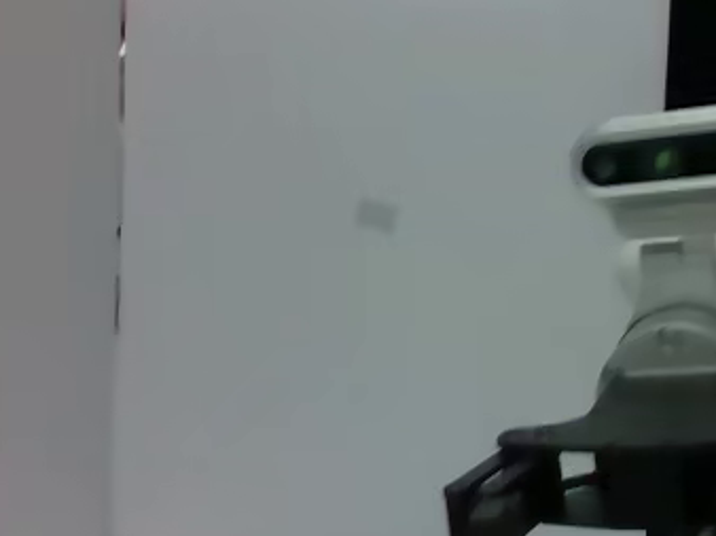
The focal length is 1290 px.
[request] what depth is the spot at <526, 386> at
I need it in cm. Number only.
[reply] 94.1
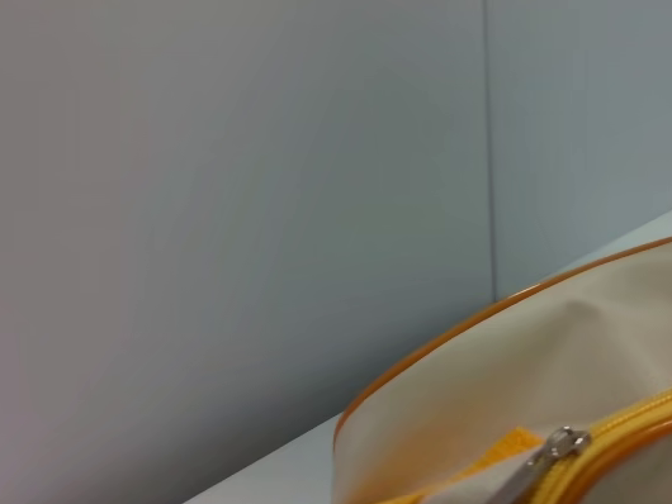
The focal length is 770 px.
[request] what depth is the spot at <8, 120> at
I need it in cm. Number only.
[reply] 34.2
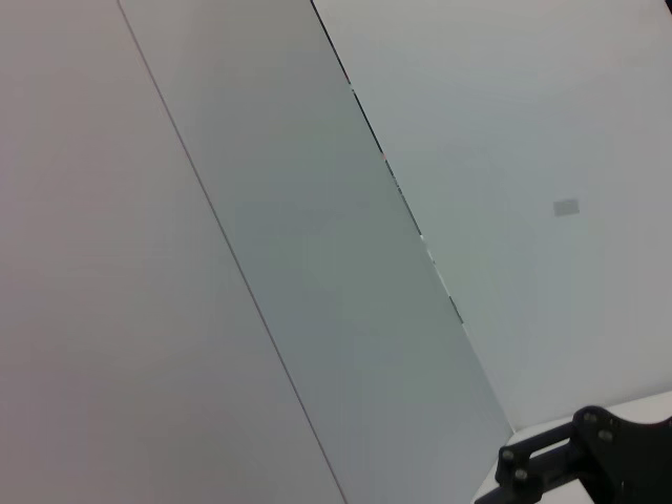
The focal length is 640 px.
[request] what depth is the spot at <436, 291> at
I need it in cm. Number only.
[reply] 94.6
